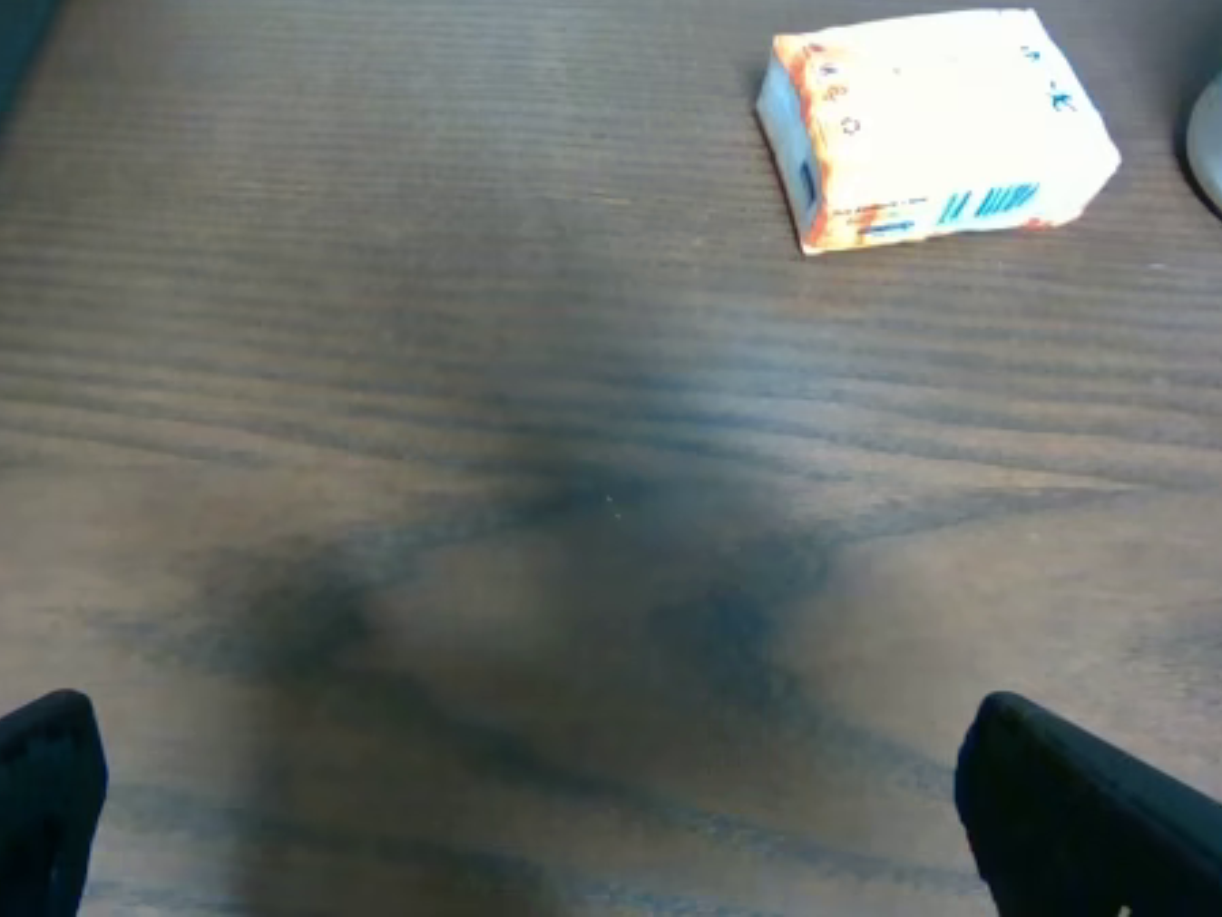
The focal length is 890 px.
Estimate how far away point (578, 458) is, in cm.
20.4
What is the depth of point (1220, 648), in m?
0.186
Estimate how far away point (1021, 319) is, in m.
0.219
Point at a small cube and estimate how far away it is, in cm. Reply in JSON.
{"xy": [932, 118], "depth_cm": 20.9}
